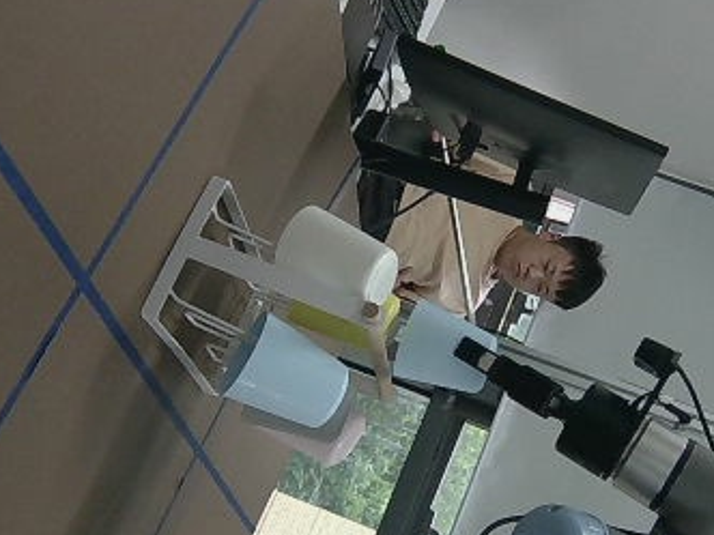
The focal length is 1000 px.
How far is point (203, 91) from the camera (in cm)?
74.2
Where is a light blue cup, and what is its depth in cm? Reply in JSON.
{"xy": [282, 377], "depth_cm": 77.2}
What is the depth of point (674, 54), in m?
2.63
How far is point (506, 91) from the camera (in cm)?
107.4
